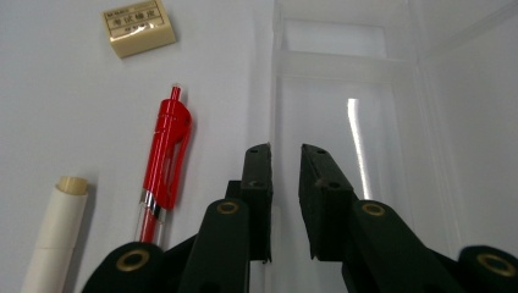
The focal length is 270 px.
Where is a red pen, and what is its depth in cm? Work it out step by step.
Position in the image: (171, 136)
Edge pixels: (148, 160), (181, 168)
Span in pixels = √((181 − 148)² + (168 − 160)²) = 34 px
Actual span ≈ 1.4 cm
Depth = focal length × actual span / span in pixels = 270 × 1.4 / 34 = 11.1 cm
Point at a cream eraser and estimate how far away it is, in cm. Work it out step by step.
Position in the image: (137, 23)
Edge pixels: (107, 36), (167, 18)
Span in pixels = √((167 − 107)² + (36 − 18)²) = 63 px
Actual span ≈ 3.1 cm
Depth = focal length × actual span / span in pixels = 270 × 3.1 / 63 = 13.3 cm
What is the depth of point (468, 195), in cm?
12.7
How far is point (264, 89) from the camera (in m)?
0.141
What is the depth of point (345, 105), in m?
0.140
